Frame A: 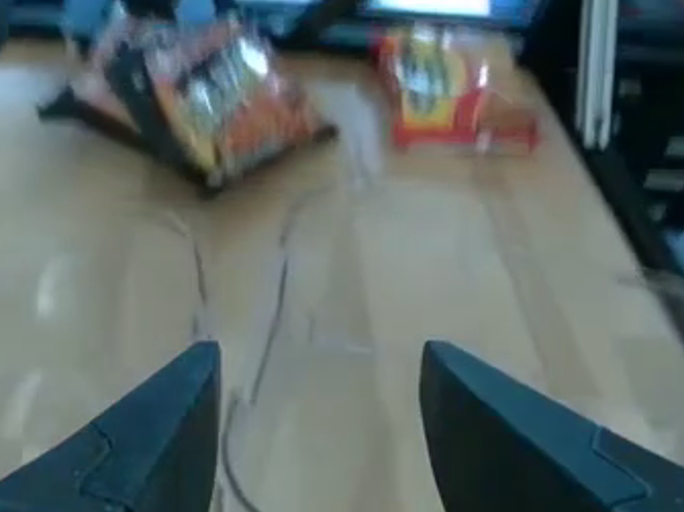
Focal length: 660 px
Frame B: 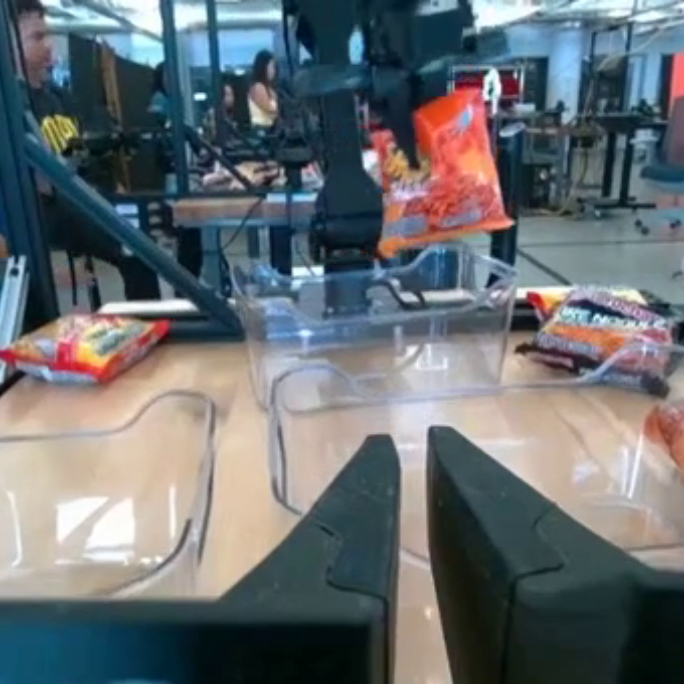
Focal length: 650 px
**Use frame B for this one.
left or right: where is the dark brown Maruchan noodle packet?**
right

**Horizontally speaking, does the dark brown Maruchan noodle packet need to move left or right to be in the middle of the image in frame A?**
right

